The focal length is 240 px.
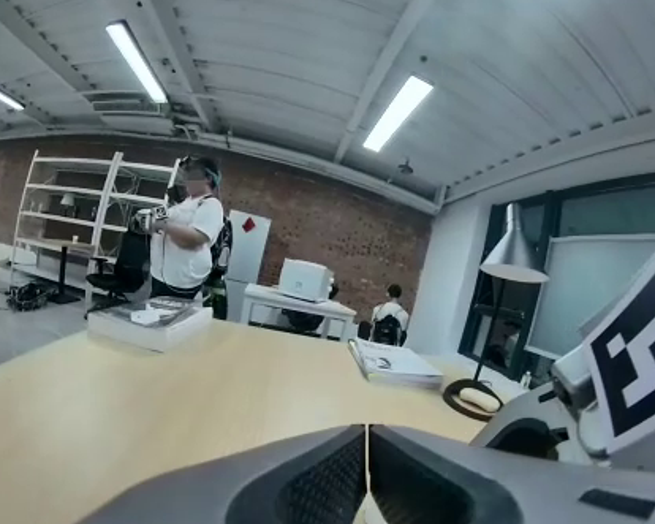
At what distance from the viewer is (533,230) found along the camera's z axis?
7.576 ft

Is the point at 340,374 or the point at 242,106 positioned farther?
the point at 242,106

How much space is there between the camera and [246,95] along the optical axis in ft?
9.194

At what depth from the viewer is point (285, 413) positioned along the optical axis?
11.66 inches

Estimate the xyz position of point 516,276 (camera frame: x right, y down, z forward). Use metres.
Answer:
(0.406, 0.017, 0.424)

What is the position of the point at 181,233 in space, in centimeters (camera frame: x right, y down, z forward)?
(-78.0, -17.0, 123.0)

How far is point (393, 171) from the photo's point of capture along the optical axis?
149.96 inches

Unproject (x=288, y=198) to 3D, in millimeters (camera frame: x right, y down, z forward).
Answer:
(-602, -980, 3758)

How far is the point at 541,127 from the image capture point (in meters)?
1.702

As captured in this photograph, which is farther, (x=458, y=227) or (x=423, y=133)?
(x=458, y=227)

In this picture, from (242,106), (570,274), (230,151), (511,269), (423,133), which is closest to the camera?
(511,269)

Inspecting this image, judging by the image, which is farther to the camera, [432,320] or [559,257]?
[432,320]

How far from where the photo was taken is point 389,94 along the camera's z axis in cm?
221.9

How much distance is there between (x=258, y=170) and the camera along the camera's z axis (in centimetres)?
370.2

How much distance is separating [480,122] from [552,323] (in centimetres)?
224.2

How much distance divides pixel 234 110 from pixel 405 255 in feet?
11.312

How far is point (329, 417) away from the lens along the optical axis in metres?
0.308

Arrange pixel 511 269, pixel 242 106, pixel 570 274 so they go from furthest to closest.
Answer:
pixel 242 106, pixel 570 274, pixel 511 269

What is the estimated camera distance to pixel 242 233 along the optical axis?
3029mm

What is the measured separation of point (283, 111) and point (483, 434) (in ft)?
11.909

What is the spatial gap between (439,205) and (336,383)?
3930mm

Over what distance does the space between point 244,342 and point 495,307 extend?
0.637 meters

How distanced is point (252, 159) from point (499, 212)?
12.298ft
